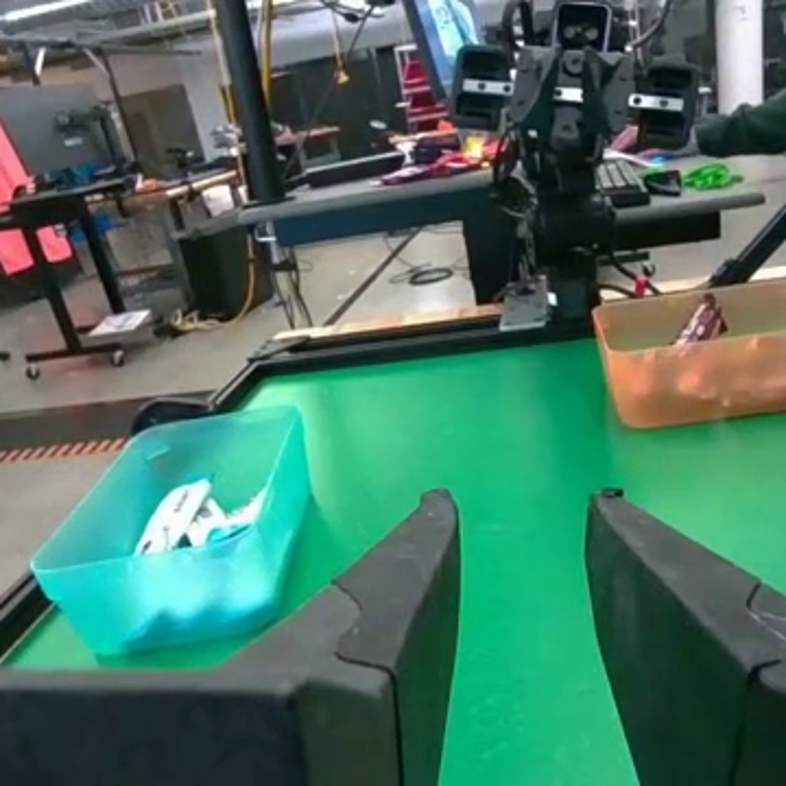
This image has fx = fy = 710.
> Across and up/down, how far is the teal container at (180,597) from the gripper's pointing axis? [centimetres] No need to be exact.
left: 16 cm, then down: 17 cm
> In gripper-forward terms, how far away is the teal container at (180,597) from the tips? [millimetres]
222 mm
